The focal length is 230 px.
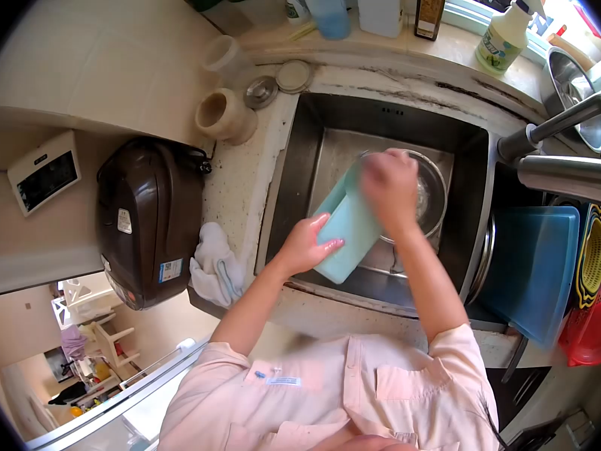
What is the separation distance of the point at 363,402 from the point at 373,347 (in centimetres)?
13.2

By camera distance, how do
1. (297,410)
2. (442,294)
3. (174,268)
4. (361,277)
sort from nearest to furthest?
(297,410)
(442,294)
(174,268)
(361,277)

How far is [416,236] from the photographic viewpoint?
308 mm

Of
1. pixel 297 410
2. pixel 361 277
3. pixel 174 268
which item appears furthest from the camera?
pixel 361 277

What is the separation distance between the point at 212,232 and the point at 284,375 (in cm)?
31.4

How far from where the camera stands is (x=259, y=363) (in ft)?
0.929

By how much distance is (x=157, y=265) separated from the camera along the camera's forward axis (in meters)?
0.361

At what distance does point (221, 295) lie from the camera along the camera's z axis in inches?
17.78

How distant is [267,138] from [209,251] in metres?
0.261

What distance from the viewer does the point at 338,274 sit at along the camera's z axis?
387mm

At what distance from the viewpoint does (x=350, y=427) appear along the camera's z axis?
17.5 centimetres

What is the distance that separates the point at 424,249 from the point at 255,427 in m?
0.318

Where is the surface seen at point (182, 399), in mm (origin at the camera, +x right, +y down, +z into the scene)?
(-141, 204, 187)

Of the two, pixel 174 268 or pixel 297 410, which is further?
pixel 174 268

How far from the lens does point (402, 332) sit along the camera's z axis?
1.311 ft

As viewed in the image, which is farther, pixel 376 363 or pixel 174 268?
pixel 174 268

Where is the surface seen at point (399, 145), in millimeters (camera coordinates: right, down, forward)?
(283, -231, 589)

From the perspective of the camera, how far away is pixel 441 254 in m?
0.544

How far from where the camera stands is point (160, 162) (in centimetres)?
35.2

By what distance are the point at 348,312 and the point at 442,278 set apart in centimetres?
20.4

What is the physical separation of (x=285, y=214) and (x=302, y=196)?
118mm

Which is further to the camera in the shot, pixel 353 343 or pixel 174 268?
pixel 174 268

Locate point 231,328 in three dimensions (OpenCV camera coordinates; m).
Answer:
(-0.112, 0.165, 0.336)
